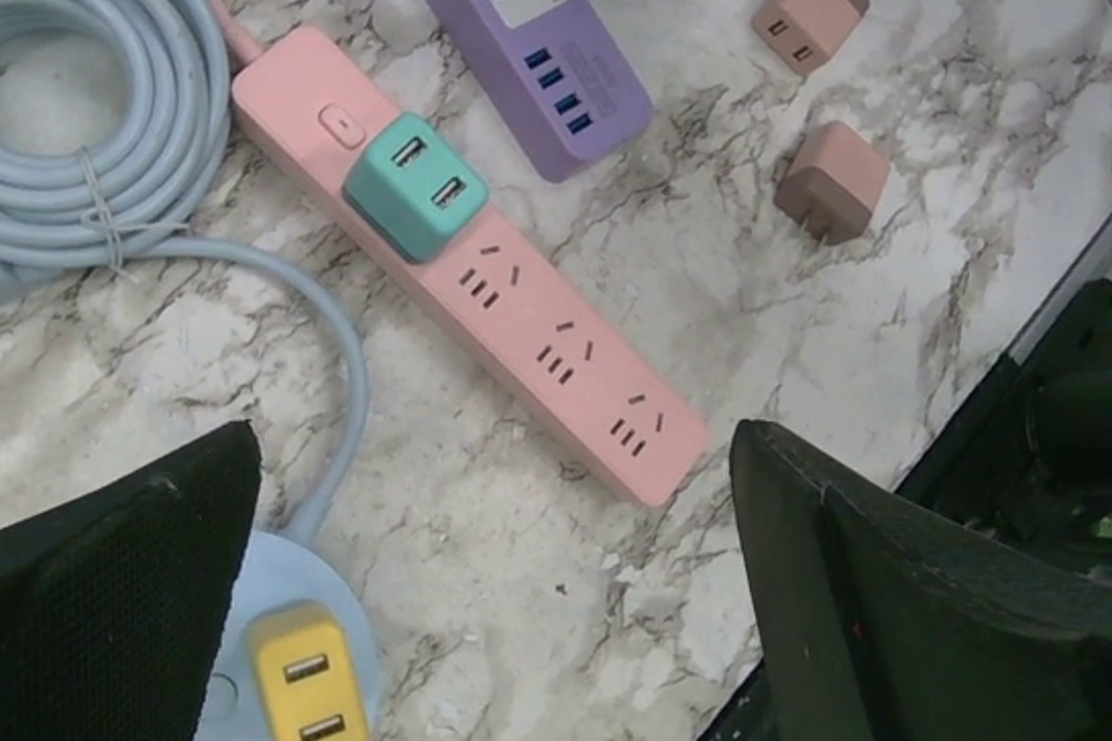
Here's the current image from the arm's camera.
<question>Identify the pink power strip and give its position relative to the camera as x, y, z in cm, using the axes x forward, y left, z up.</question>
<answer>33.8, 1.6, 1.4</answer>
